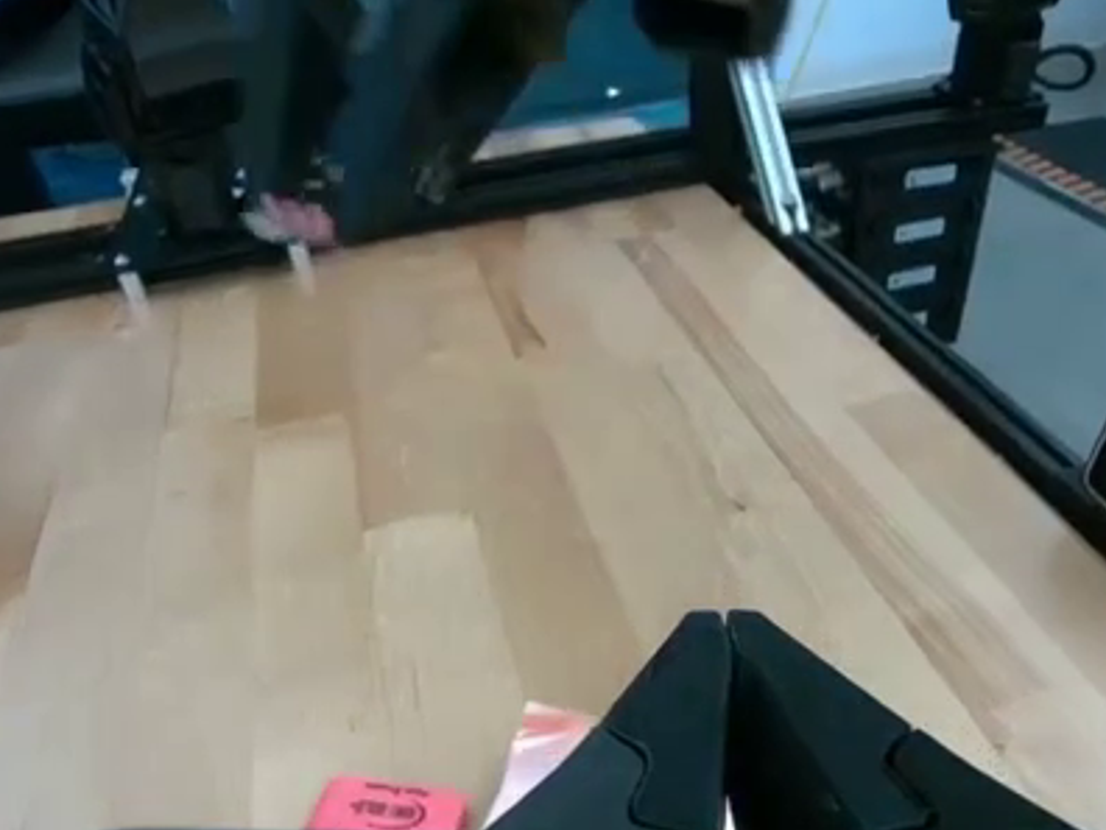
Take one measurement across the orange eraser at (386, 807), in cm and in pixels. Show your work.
Real size ≈ 4.9 cm
Edges: (318, 804), (465, 811)
Size in pixels = sqrt((465 - 318)^2 + (811 - 804)^2) = 147 px
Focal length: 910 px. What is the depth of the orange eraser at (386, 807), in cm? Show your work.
Depth = focal length * real size / size in pixels = 910 * 4.9 / 147 = 30.3 cm
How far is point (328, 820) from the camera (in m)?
0.284
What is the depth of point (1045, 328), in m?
2.057
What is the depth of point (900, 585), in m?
0.357
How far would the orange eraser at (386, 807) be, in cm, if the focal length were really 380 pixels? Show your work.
Depth = focal length * real size / size in pixels = 380 * 4.9 / 147 = 12.7 cm
